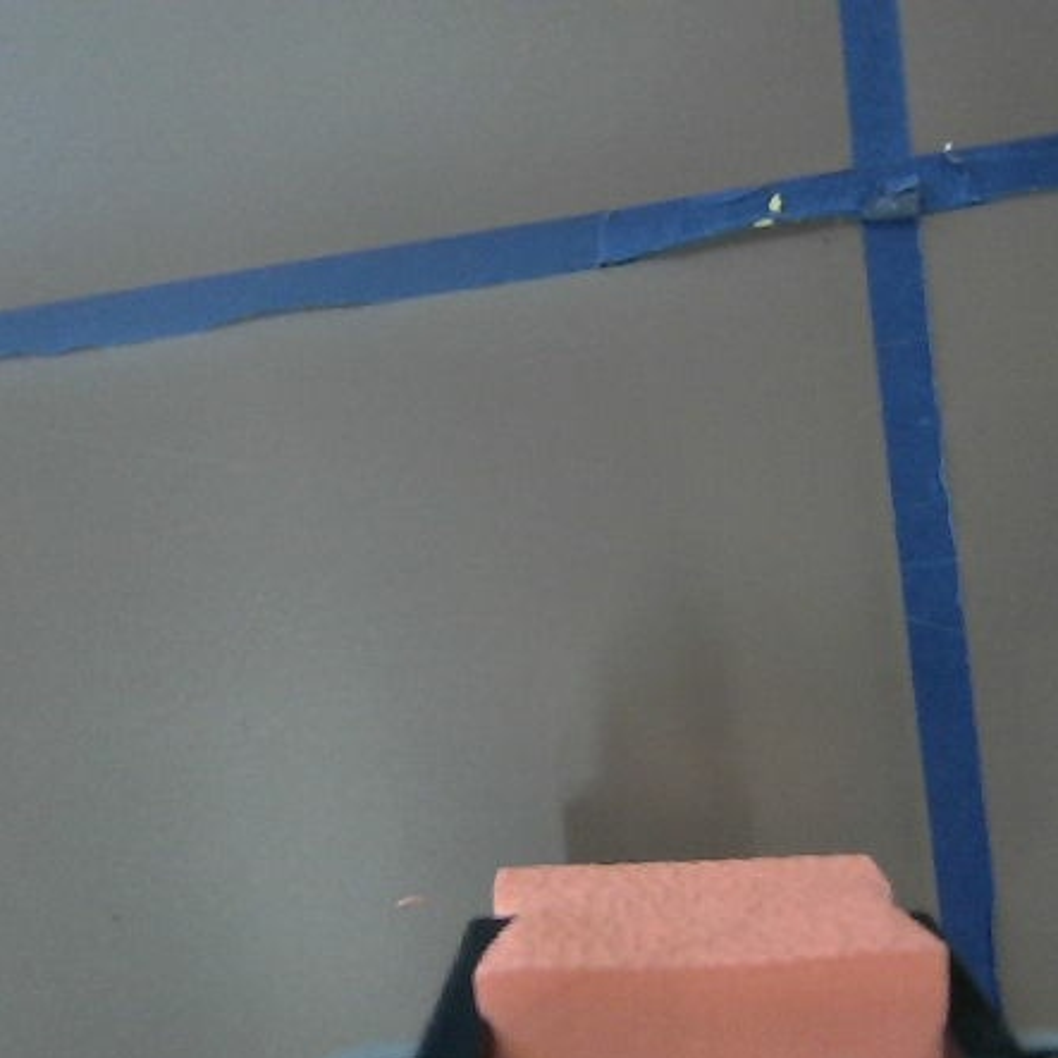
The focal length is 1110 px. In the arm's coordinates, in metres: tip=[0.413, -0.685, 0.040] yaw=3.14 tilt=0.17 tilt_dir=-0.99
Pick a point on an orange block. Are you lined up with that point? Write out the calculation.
Orange block: at (722, 1001)
Where the gripper would land: (697, 976)
Offset right in the image ≈ 0.004 m
Offset up in the image ≈ 0.009 m (measured in the arm's xy plane; from this camera angle, the point appears below the landing spot)
Image right, in the arm's axes = (cos(yaw), sin(yaw)) = (cos(3.14), sin(3.14)) = (-1.000, 0.002)
Image up, in the arm's axes = (-sin(yaw), cos(yaw)) = (-0.002, -1.000)
Move = offset right × image right + offset up × image up = 0.004 × (-1.000, 0.002) + 0.009 × (-0.002, -1.000) = (-0.004, -0.009) m
New position = tip + move = (0.413, -0.685) + (-0.004, -0.009) = (0.409, -0.694) m
Length of the move = √((-0.004)² + (-0.009)²) = 0.010 m
Lined up (within 0.02 m)? 0.010 < 0.02, so yes
